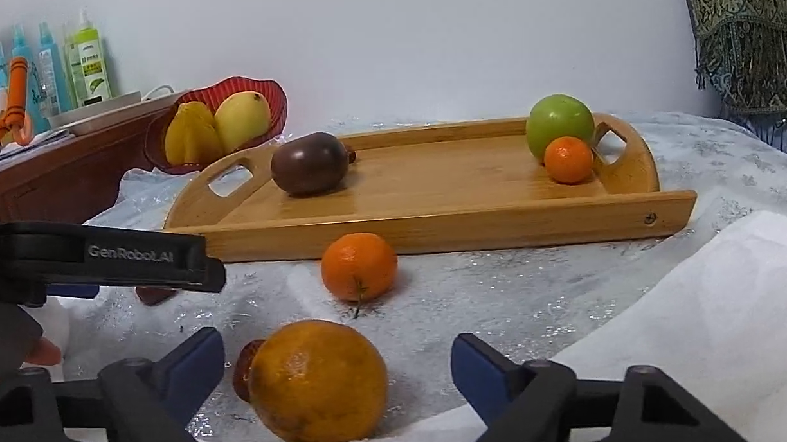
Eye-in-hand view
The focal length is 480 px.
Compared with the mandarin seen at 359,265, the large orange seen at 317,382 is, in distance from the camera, closer.
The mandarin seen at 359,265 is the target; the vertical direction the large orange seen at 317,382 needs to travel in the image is up.
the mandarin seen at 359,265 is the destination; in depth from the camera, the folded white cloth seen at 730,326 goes farther
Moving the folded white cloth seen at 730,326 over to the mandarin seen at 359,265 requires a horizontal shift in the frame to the left.
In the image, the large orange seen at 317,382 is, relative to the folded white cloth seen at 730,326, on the left.
